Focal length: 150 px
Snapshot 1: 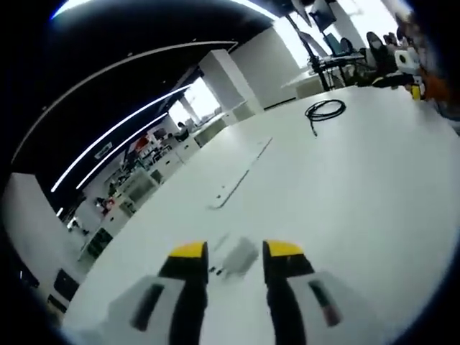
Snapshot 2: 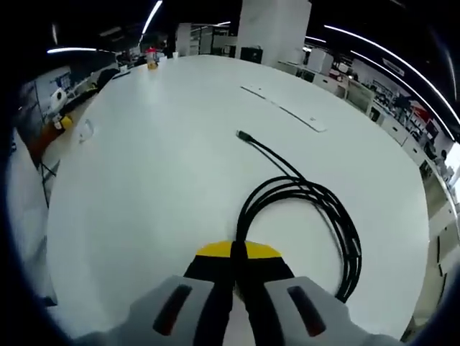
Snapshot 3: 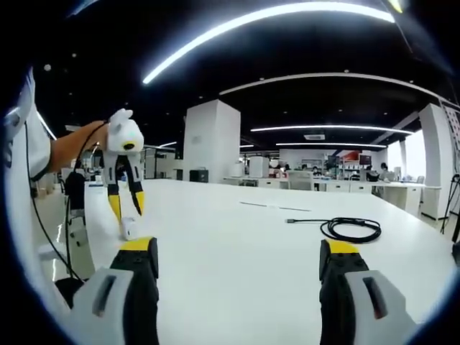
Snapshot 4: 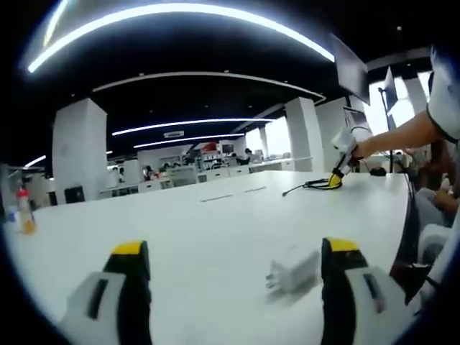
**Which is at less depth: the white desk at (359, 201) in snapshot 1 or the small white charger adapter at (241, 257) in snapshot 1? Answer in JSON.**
{"result": "white desk"}

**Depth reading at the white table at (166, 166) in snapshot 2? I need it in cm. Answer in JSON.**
{"result_cm": 18.6}

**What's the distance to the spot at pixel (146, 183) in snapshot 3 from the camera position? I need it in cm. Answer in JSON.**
{"result_cm": 125.2}

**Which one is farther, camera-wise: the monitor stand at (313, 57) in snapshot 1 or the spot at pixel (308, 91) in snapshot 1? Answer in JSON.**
{"result": "spot at pixel (308, 91) in snapshot 1"}

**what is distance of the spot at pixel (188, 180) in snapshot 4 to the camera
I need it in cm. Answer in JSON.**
{"result_cm": 217.8}

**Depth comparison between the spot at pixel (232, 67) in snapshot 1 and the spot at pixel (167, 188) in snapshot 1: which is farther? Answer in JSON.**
{"result": "spot at pixel (232, 67) in snapshot 1"}

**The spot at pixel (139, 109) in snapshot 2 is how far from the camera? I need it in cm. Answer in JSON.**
{"result_cm": 30.2}

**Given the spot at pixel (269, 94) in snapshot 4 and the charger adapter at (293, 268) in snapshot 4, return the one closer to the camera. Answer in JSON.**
{"result": "charger adapter at (293, 268) in snapshot 4"}

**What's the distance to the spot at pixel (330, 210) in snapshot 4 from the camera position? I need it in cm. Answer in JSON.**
{"result_cm": 29.2}

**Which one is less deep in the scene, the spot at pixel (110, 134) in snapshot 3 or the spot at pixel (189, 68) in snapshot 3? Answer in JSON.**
{"result": "spot at pixel (110, 134) in snapshot 3"}

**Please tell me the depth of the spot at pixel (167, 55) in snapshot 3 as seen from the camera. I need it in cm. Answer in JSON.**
{"result_cm": 176.7}

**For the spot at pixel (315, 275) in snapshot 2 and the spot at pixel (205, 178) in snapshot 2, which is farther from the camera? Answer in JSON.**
{"result": "spot at pixel (205, 178) in snapshot 2"}

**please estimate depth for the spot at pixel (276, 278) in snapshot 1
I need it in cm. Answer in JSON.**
{"result_cm": 6.4}

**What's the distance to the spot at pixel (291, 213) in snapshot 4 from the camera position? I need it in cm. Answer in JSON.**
{"result_cm": 33.6}

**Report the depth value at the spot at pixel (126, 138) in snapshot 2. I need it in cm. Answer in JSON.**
{"result_cm": 22.0}

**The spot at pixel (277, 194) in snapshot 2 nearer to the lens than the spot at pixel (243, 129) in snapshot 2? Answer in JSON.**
{"result": true}

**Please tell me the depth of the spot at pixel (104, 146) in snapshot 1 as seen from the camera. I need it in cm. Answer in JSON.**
{"result_cm": 403.1}

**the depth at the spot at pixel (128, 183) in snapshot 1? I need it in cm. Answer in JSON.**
{"result_cm": 151.8}

